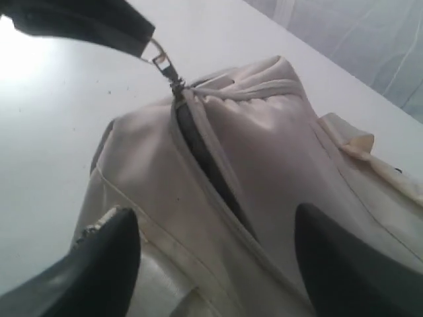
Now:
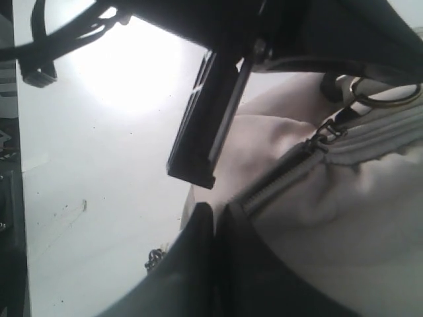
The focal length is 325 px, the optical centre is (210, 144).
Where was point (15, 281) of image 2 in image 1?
out of view
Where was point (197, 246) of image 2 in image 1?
on the gripper
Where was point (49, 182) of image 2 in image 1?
out of view
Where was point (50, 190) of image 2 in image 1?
out of view
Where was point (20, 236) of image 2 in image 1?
out of view
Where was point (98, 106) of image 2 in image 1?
out of view
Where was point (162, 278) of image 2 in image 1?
on the gripper
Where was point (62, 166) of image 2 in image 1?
out of view
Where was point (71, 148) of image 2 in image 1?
out of view
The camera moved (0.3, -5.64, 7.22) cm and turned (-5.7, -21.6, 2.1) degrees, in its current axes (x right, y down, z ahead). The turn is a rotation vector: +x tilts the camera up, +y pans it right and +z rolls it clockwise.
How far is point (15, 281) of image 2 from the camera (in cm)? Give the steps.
Match in image 1: out of view, so can't triangulate
Estimated depth ≈ 32.7 cm
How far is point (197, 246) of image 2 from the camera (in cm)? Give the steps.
Match in image 1: it moves with the camera, so can't triangulate
Estimated depth ≈ 8.8 cm
